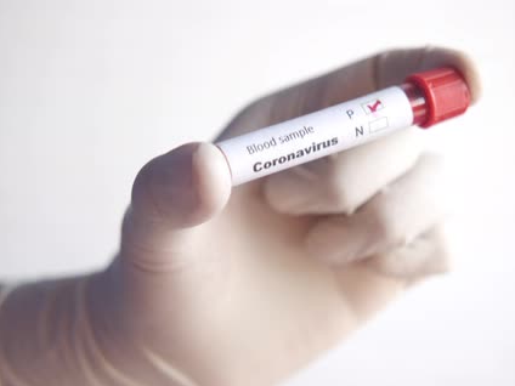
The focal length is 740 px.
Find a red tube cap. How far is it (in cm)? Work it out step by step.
Location: (442, 94)
Edges: (426, 72), (457, 114)
Size in pixels = √((457 - 426)² + (114 - 72)²) = 52 px
Physical size ≈ 1.6 cm
Distance from the camera = focal length × physical size / size in pixels = 740 × 1.6 / 52 = 22.8 cm
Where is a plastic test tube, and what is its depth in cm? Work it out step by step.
Location: (347, 124)
Edges: (228, 163), (467, 88)
Size in pixels = √((467 - 228)² + (163 - 88)²) = 250 px
Physical size ≈ 7.3 cm
Distance from the camera = focal length × physical size / size in pixels = 740 × 7.3 / 250 = 21.6 cm
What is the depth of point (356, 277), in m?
0.31
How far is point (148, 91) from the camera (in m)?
0.34
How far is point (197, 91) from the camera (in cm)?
34.3
